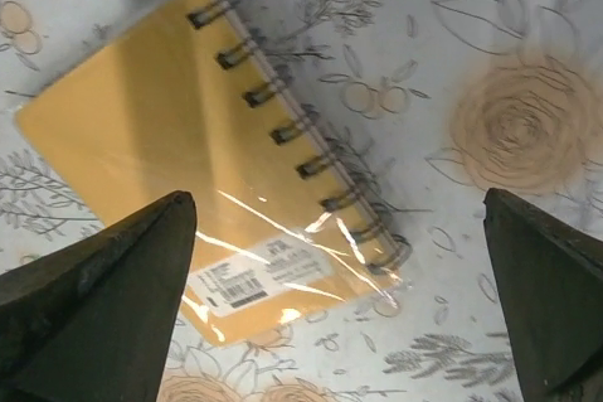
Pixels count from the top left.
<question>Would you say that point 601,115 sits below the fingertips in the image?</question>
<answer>no</answer>
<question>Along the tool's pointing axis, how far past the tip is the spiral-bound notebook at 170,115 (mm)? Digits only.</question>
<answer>24</answer>
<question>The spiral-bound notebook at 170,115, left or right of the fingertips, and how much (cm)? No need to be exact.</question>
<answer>left by 5</answer>
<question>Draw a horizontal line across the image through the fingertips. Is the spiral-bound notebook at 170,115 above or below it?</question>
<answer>above</answer>
